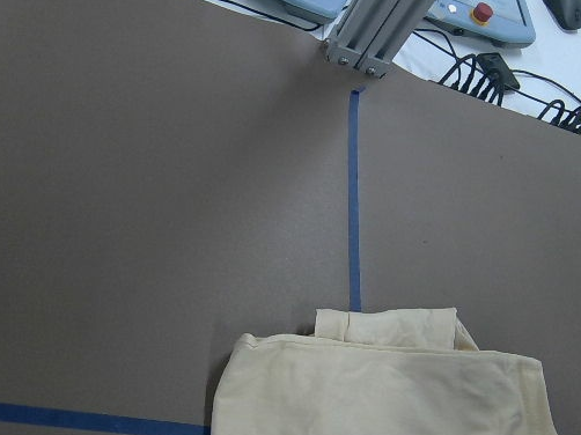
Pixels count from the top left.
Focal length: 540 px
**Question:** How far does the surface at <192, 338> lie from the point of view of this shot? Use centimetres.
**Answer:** 37.0

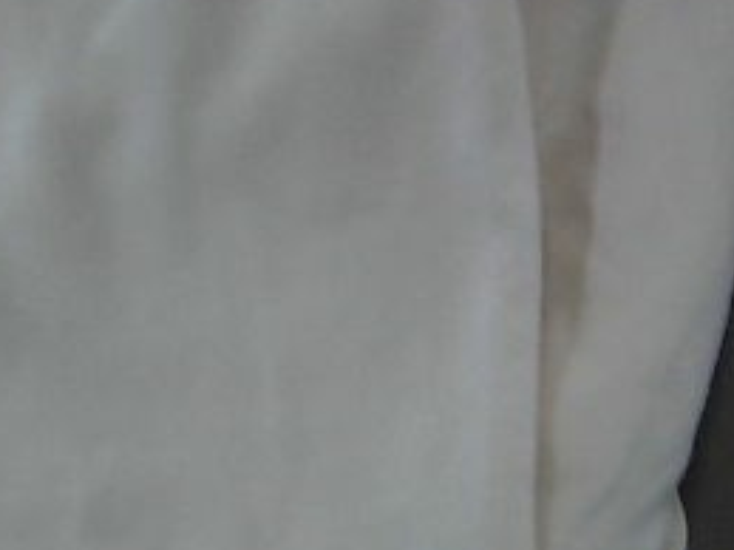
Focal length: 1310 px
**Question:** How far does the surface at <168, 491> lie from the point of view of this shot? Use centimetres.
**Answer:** 19.2

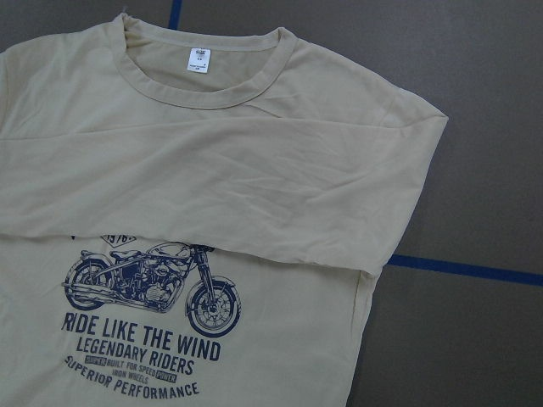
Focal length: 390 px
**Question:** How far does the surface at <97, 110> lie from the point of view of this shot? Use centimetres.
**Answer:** 40.5

